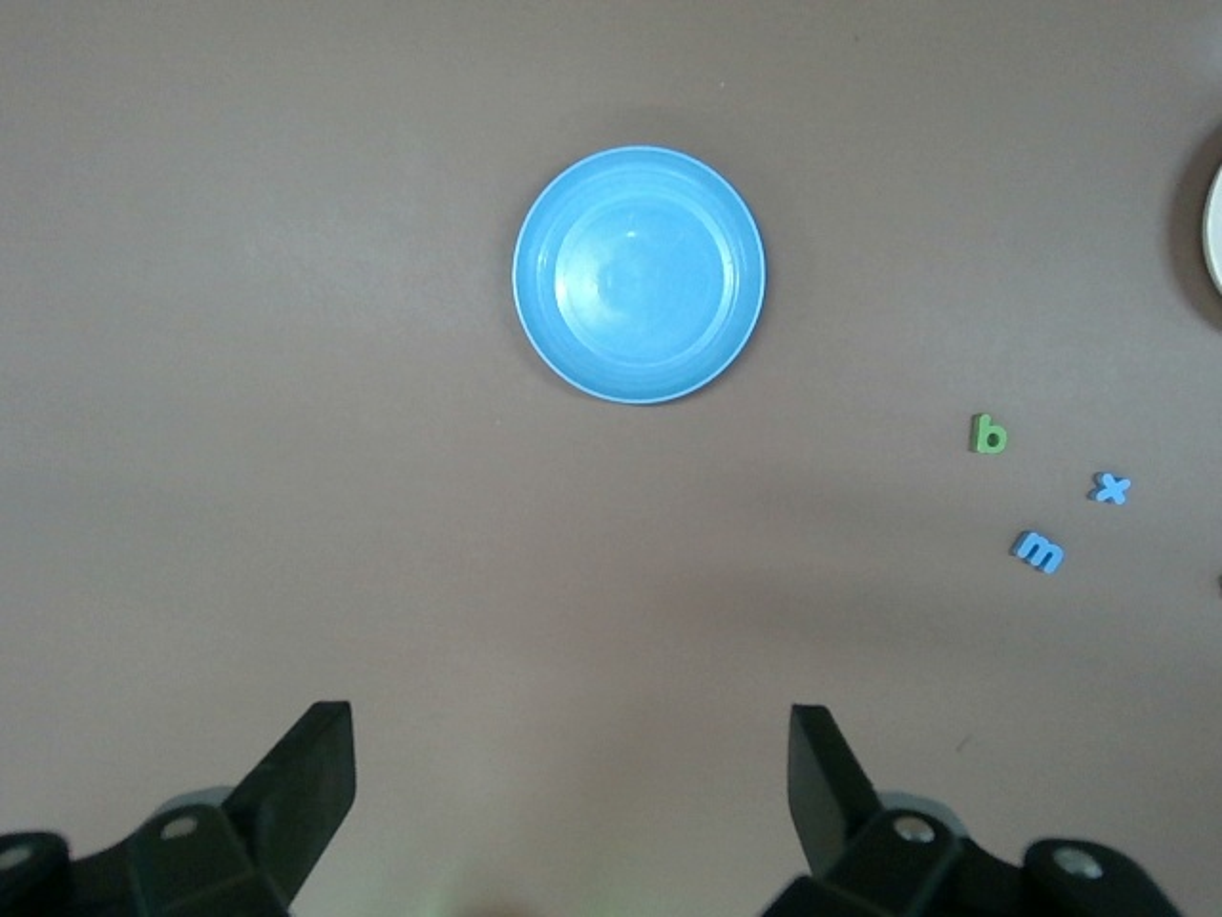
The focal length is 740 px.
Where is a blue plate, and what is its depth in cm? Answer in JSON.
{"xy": [640, 274], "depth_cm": 60.2}
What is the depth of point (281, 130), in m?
0.60
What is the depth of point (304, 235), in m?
0.61
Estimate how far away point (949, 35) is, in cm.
57.8
